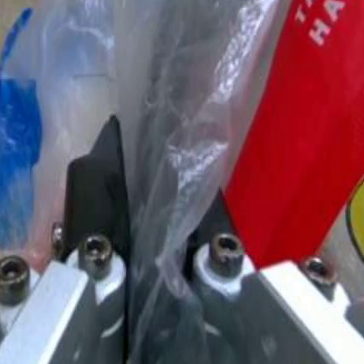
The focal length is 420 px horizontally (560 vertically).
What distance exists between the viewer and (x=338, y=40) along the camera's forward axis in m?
0.088

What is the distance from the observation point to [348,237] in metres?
0.210

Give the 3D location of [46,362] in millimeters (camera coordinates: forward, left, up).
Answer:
(63, 21, -21)

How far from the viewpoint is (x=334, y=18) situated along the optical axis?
88mm

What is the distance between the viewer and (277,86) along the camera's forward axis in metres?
0.101

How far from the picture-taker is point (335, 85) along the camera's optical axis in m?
0.090

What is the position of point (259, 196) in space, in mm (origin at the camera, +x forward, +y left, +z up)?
(111, -19, -2)

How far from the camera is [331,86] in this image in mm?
91

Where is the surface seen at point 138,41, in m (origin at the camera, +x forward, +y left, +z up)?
(0.116, 0.012, 0.029)

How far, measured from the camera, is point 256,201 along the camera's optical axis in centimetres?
11.2

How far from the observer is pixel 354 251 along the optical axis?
210mm

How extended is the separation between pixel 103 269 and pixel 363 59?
0.196ft

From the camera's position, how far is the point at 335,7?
88 mm

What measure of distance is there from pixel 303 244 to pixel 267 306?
34 millimetres
